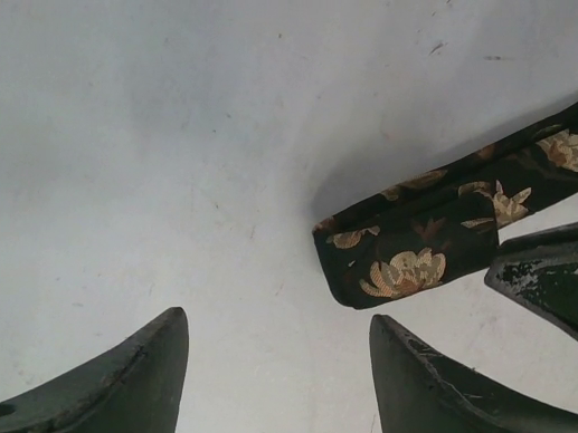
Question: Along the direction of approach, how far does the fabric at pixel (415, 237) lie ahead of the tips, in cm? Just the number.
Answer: 5.0

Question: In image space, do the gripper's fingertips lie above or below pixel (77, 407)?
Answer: above

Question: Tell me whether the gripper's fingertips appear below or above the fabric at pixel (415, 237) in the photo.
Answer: below

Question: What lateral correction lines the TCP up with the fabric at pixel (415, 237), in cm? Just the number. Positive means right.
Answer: 5.6

